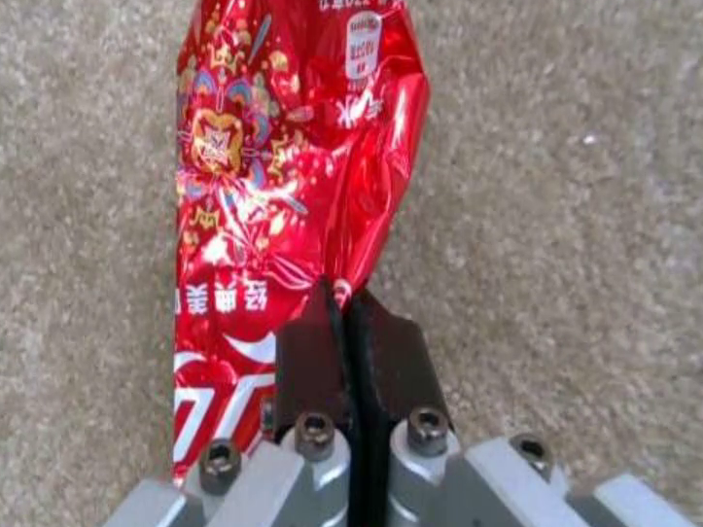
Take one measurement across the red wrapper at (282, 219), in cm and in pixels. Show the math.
Physical size ≈ 6.2 cm
Endpoints: (177, 219), (390, 221)
Apparent size = √((390 − 177)² + (221 − 219)²) = 213 px
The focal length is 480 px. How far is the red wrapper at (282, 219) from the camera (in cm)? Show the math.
Distance from the camera = focal length × physical size / apparent size = 480 × 6.2 / 213 = 14.0 cm
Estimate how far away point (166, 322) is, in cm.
16.3
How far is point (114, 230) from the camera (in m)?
0.17
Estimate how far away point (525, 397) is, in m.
0.13
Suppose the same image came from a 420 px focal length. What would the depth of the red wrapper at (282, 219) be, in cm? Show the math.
Distance from the camera = focal length × physical size / apparent size = 420 × 6.2 / 213 = 12.2 cm
